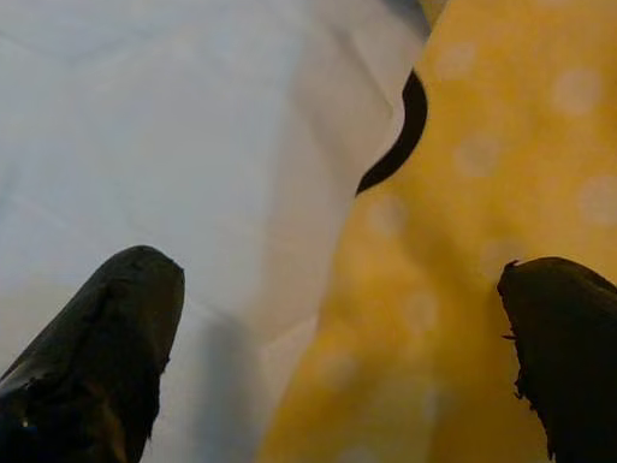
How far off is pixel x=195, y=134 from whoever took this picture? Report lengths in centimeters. It's roughly 17.3 cm from the lens.
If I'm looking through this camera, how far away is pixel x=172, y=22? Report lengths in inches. Somewhere near 7.4 in.
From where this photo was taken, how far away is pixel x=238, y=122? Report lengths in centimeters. It's 17.7 cm away.
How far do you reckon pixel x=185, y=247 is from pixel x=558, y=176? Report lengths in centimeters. It comes to 11.0 cm.
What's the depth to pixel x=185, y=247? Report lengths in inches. Estimated at 6.3 in.
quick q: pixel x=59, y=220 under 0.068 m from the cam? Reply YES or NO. NO
